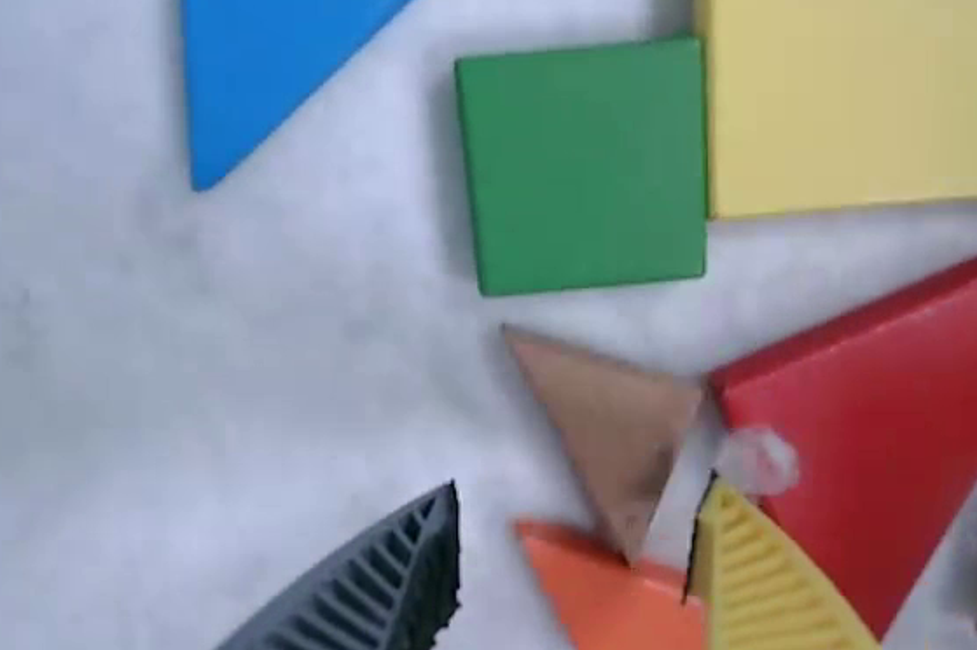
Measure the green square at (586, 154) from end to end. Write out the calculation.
Real span ~ 3.4 cm
Endpoints: (577, 49), (598, 286)
Span in the image = sqrt((598 - 577)**2 + (286 - 49)**2) = 238 px
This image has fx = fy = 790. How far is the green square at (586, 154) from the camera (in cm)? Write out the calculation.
Distance = focal length * real span / span in the image = 790 * 3.4 / 238 = 11.3 cm
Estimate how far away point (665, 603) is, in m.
0.141
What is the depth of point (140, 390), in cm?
13.6
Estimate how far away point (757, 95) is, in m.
0.116
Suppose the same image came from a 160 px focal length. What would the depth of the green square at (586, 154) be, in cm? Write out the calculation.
Distance = focal length * real span / span in the image = 160 * 3.4 / 238 = 2.3 cm
